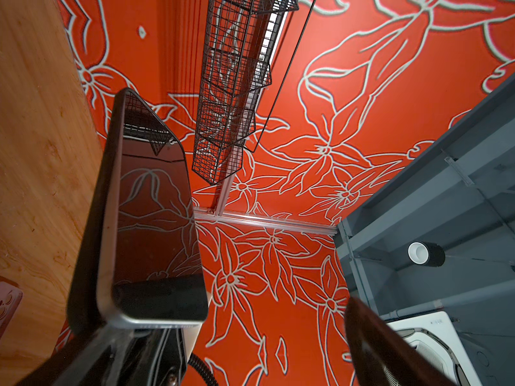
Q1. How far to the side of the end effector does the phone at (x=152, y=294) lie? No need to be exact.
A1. Estimate: 36 mm to the left.

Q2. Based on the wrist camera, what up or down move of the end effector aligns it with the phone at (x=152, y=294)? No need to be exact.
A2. Jog 2 mm up.

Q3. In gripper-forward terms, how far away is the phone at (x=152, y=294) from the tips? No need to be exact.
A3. It's 7 mm.

